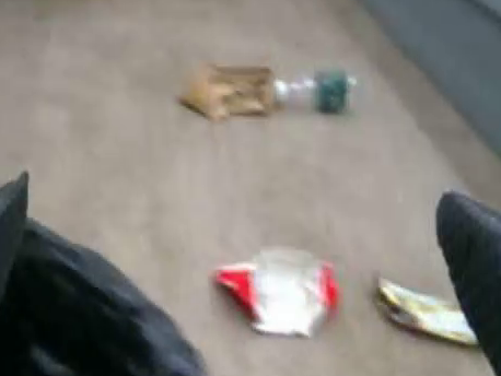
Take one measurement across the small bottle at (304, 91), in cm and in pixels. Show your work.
True span ≈ 15.5 cm
Opposite edges: (276, 91), (351, 91)
Span in pixels = 351 - 276 = 75 px
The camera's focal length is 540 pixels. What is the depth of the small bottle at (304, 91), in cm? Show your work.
Depth = focal length * true span / span in pixels = 540 * 15.5 / 75 = 111.6 cm
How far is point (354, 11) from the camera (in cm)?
165.9
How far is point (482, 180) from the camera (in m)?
0.98
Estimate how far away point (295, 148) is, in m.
1.00
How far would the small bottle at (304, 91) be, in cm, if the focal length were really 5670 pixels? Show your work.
Depth = focal length * true span / span in pixels = 5670 * 15.5 / 75 = 1171.8 cm
